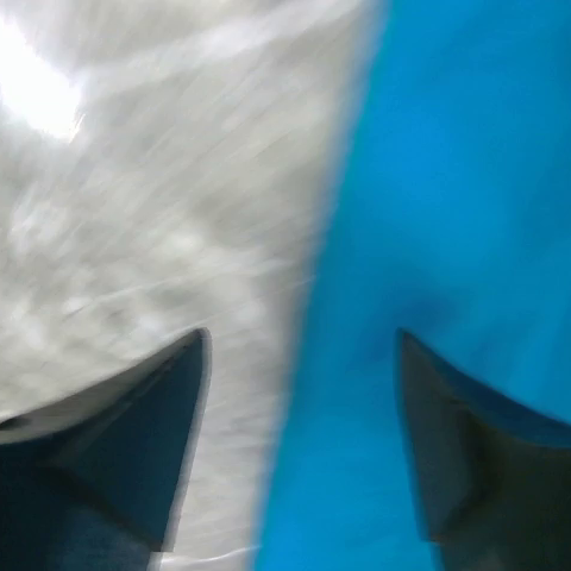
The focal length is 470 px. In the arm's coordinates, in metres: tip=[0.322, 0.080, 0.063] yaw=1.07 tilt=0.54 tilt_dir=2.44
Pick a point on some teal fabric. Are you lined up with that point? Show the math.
Teal fabric: at (509, 225)
Where the gripper would land: (289, 282)
Offset right in the image ≈ 0.094 m
Offset up in the image ≈ 0.023 m
Image right, in the arm's axes = (cos(yaw), sin(yaw)) = (cos(1.07), sin(1.07)) = (0.480, 0.877)
Image up, in the arm's axes = (-sin(yaw), cos(yaw)) = (-0.877, 0.480)
Move = offset right × image right + offset up × image up = 0.094 × (0.480, 0.877) + 0.023 × (-0.877, 0.480) = (0.025, 0.093) m
New position = tip + move = (0.322, 0.080) + (0.025, 0.093) = (0.347, 0.173) m
Length of the move = √(0.025² + 0.093²) = 0.096 m
Lined up (within 0.02 m)? 0.096 ≥ 0.02, so no
